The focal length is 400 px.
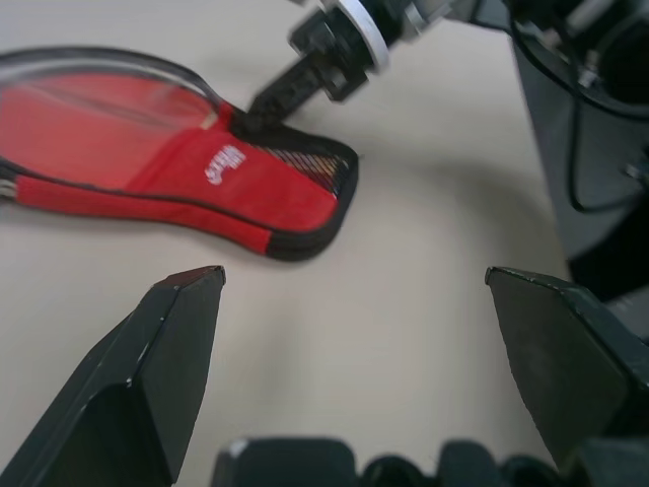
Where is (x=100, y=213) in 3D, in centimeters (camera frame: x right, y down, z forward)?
(-13.0, -1.9, 23.1)

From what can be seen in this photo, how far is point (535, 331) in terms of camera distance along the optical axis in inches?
3.18

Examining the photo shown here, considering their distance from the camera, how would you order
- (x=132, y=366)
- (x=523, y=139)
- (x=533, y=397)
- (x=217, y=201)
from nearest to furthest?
(x=132, y=366) < (x=533, y=397) < (x=217, y=201) < (x=523, y=139)

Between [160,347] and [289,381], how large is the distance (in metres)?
0.129

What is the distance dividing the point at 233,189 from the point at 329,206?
2.39 inches

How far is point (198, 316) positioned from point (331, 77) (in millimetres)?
238

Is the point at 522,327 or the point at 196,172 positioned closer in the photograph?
the point at 522,327

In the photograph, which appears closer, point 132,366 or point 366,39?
point 132,366

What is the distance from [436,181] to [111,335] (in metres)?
0.285

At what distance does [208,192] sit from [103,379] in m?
0.199

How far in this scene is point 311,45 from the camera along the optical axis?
26.2 centimetres

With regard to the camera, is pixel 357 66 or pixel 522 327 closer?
pixel 522 327

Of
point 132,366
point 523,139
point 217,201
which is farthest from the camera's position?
point 523,139

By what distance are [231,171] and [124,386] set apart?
21.6 centimetres

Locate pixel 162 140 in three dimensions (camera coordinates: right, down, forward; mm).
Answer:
(-113, -73, 278)

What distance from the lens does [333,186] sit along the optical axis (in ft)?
0.901

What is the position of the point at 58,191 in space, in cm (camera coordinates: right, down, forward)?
(-15.2, -3.1, 22.7)

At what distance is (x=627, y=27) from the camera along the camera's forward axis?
0.789ft

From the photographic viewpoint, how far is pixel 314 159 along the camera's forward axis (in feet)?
0.946

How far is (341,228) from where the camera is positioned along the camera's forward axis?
0.853 feet

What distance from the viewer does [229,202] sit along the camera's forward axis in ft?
0.795

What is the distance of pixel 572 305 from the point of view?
71 millimetres

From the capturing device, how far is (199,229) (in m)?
0.241
